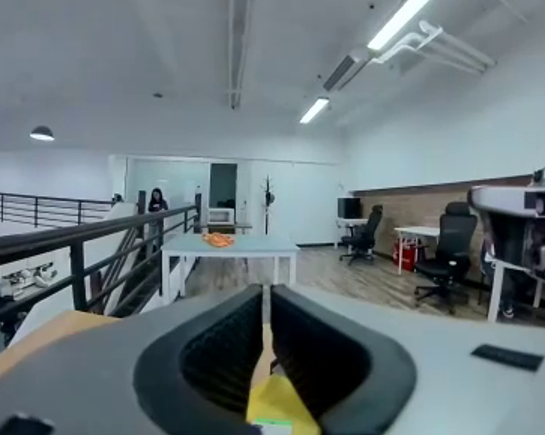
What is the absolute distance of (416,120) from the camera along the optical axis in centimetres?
325.8

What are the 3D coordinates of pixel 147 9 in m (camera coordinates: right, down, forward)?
(-1.576, -2.573, 1.865)

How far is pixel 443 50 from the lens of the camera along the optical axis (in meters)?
1.694

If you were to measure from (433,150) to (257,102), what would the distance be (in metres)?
3.734

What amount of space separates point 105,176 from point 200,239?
4.165 meters

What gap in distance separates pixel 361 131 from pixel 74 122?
710.1 centimetres

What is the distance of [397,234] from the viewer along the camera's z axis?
161.11 inches

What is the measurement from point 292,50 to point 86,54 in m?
3.478

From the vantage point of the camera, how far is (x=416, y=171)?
3.446 meters

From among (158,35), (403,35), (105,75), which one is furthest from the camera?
(105,75)

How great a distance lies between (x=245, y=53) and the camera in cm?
275.2

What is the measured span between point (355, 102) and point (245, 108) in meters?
2.585

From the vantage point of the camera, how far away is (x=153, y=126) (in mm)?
4649

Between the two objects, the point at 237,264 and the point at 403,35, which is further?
the point at 237,264

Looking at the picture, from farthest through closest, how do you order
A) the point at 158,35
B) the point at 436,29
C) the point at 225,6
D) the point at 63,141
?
the point at 63,141
the point at 158,35
the point at 225,6
the point at 436,29

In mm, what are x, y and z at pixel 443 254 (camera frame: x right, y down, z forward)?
(2072, 512, 2451)

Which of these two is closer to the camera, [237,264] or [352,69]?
[352,69]

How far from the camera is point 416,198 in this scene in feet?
11.640

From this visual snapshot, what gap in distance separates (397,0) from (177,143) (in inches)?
193.60

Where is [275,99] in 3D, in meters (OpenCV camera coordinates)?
(0.090, -2.616, 4.592)

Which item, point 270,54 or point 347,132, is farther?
point 347,132

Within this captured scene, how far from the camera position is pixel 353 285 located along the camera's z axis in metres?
3.200

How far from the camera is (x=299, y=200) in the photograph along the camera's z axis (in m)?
5.470
